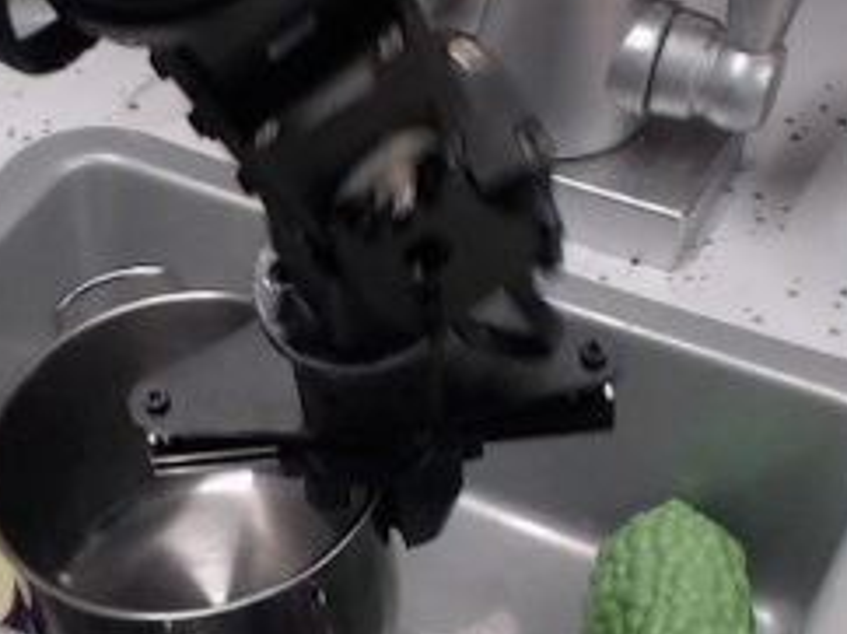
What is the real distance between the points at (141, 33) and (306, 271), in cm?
12.6
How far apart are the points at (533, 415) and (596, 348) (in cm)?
2.7
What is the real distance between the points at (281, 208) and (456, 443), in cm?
13.3
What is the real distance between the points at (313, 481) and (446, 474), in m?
0.030
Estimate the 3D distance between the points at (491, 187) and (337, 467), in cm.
10.5
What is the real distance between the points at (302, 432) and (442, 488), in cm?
3.9
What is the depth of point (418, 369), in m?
0.427
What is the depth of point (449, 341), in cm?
45.1
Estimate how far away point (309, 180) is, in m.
0.333
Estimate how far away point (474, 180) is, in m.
0.376
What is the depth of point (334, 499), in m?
0.485
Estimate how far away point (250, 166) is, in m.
0.323
